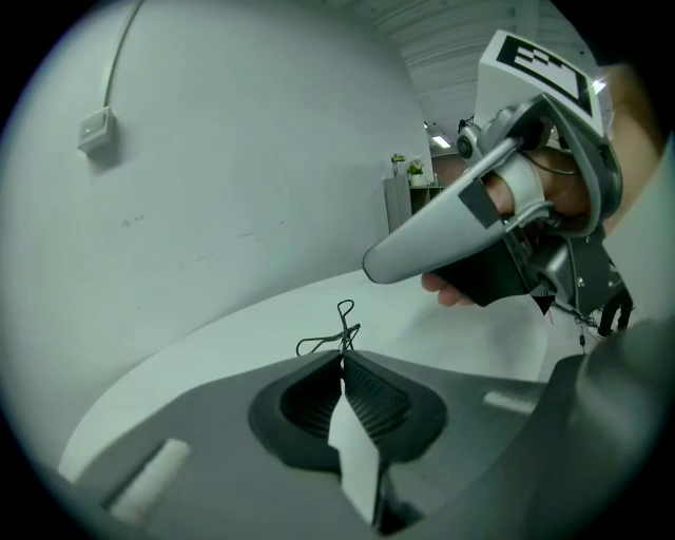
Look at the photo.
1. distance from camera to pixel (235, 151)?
About 317 mm
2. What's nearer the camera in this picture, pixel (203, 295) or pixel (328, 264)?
Pixel (203, 295)
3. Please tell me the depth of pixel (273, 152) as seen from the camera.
About 385 mm
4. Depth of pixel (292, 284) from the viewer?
About 508 mm
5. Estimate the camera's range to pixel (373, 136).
About 645 mm
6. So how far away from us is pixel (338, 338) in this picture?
About 255 mm
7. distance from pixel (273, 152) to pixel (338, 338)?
About 519 mm
